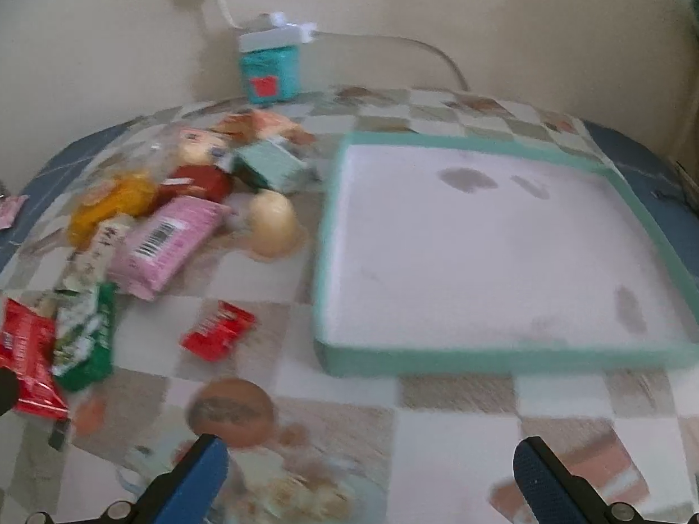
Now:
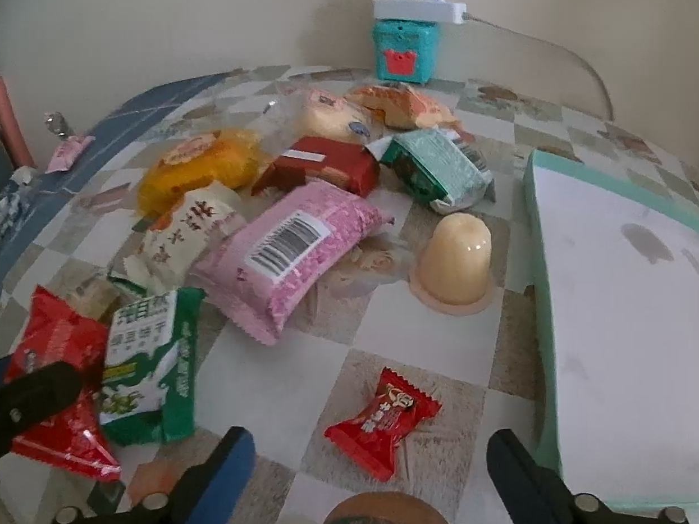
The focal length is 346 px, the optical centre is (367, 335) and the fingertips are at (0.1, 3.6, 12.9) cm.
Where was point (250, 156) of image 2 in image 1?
[143, 190]
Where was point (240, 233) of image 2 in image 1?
[130, 239]
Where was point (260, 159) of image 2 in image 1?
[151, 190]
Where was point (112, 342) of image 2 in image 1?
[59, 325]
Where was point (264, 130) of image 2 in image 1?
[152, 167]
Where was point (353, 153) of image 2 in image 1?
[208, 171]
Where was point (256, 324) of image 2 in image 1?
[141, 290]
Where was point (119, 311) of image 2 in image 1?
[62, 307]
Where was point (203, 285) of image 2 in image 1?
[113, 278]
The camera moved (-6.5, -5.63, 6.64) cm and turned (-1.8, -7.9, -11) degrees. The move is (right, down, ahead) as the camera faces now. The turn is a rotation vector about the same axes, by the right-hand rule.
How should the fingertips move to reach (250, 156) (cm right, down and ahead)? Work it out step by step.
Same point in image 1: (143, 190)
Lens distortion: too large to triangulate
Depth ≈ 21.2 cm
Right of the camera ≈ -8.4 cm
Down from the camera ≈ -12.7 cm
Offset = (right, down, depth) - fingertips = (-8.4, -12.7, 21.2) - (0.1, 3.6, 12.9) = (-8.5, -16.3, 8.3) cm
Between the fingers? no
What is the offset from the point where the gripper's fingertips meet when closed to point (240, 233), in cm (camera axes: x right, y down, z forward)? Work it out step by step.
Same point in image 1: (130, 239)
Lens distortion: too large to triangulate
Depth ≈ 14.9 cm
Right of the camera ≈ -6.0 cm
Down from the camera ≈ -4.8 cm
Offset = (right, down, depth) - fingertips = (-6.0, -4.8, 14.9) - (0.1, 3.6, 12.9) = (-6.1, -8.4, 2.0) cm
Between the fingers? no
